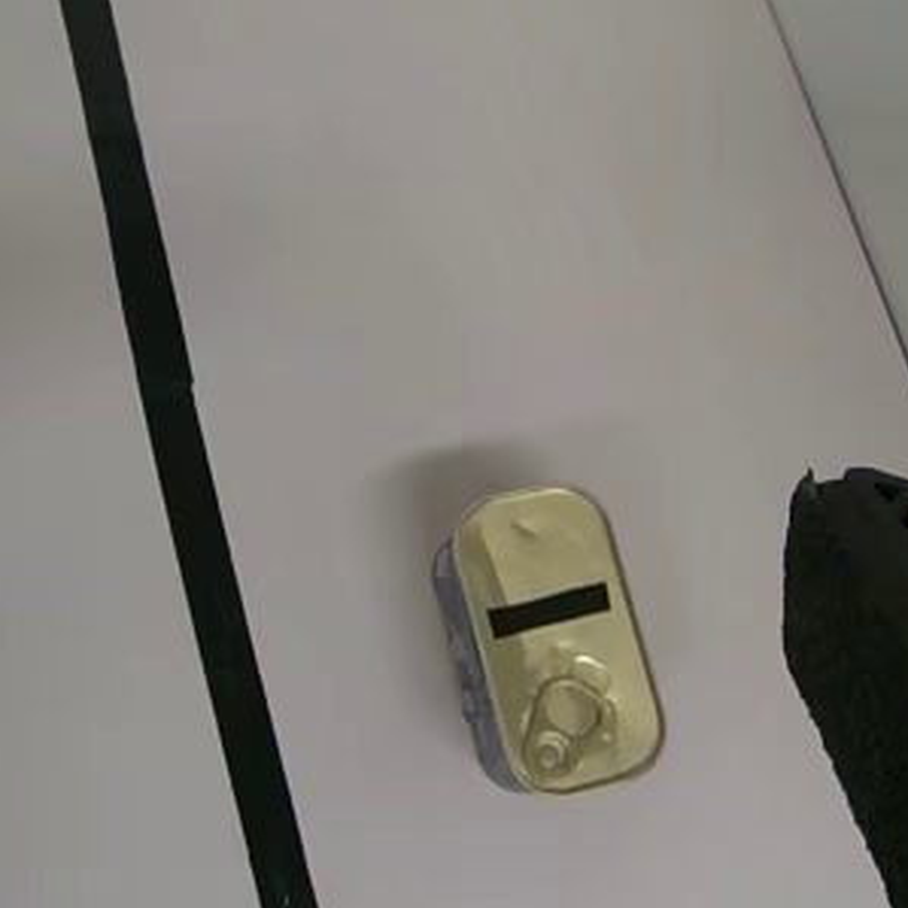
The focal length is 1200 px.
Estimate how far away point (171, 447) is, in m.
0.431
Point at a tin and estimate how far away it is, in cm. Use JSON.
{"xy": [554, 645], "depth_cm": 39.6}
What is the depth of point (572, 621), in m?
0.400
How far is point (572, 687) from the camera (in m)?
0.393
